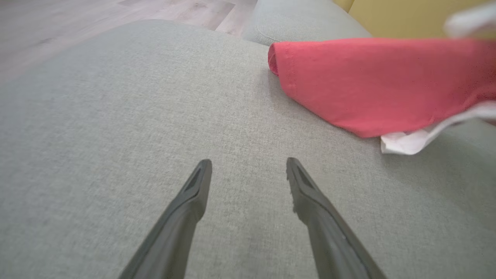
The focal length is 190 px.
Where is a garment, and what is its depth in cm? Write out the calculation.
Location: (383, 86)
Opposite edges: (382, 38), (382, 135)
Apparent span = 135 - 38 = 97 px
Real span ≈ 9.8 cm
Depth = focal length × real span / apparent span = 190 × 9.8 / 97 = 19.2 cm
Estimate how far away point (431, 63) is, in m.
0.17
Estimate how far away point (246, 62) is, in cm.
28.2
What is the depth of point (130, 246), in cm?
11.7
